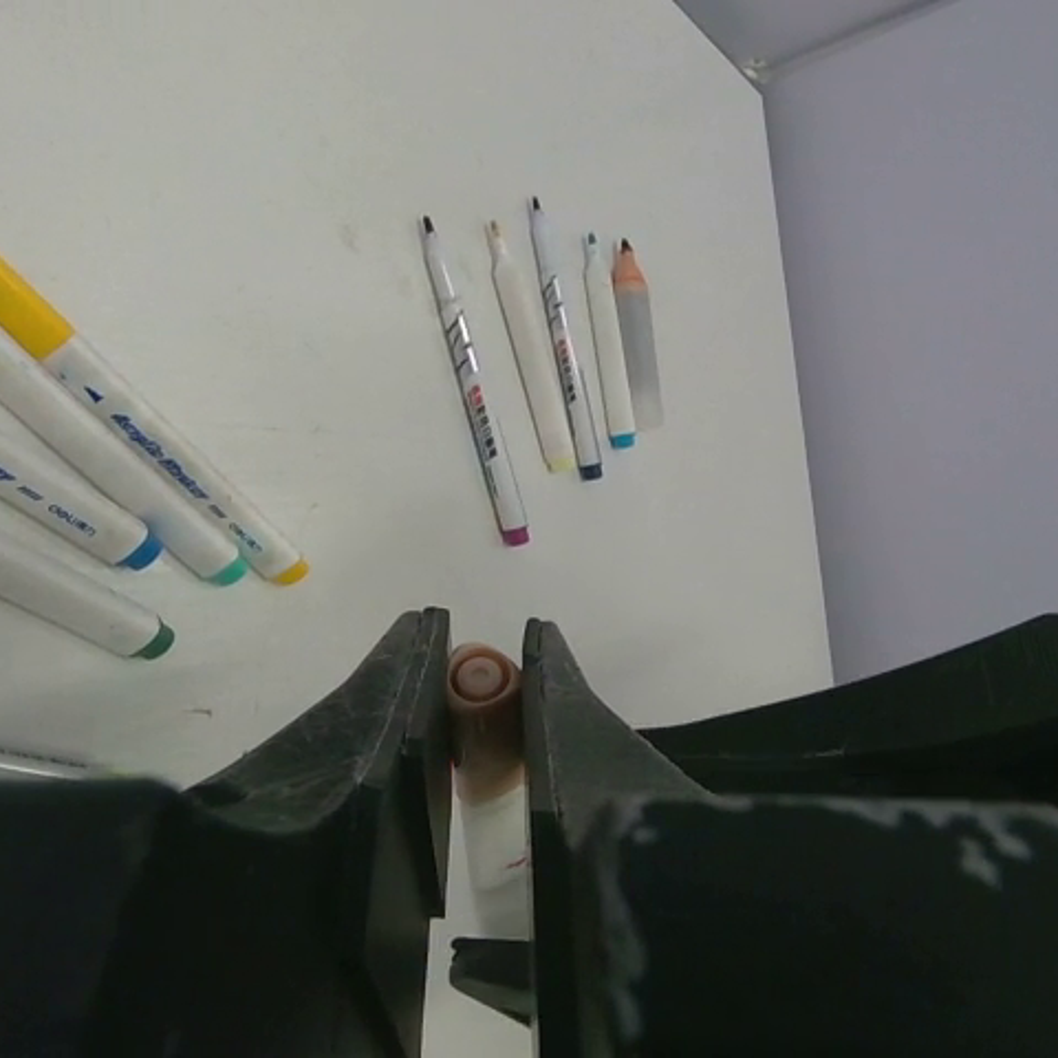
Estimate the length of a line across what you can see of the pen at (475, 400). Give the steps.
Physical size ≈ 13.4 cm
Edge pixels: (423, 224), (519, 545)
Apparent size = √((519 - 423)² + (545 - 224)²) = 335 px
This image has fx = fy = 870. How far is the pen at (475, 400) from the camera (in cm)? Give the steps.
Depth = focal length × physical size / apparent size = 870 × 13.4 / 335 = 34.8 cm
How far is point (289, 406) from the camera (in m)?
0.275
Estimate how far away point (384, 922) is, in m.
0.075
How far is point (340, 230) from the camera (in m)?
0.300
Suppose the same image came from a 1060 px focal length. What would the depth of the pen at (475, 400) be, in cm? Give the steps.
Depth = focal length × physical size / apparent size = 1060 × 13.4 / 335 = 42.4 cm
